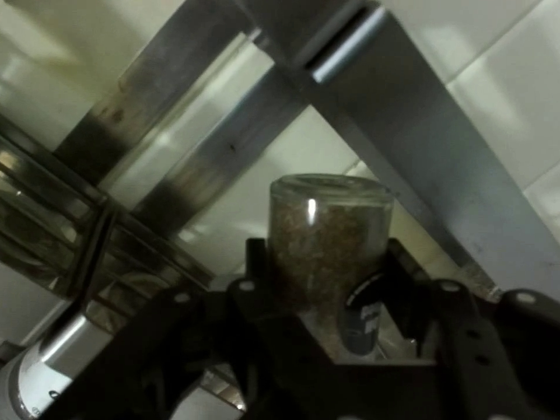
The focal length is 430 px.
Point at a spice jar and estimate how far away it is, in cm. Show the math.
Pixel: (330, 209)
Edges: (271, 258), (372, 272)
Size in the image = √((372 - 271)² + (272 - 258)²) = 102 px
Physical size ≈ 3.2 cm
Depth = focal length × physical size / size in the image = 430 × 3.2 / 102 = 13.5 cm
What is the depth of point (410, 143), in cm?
12.4
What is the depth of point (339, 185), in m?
0.142
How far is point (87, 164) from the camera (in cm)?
20.0
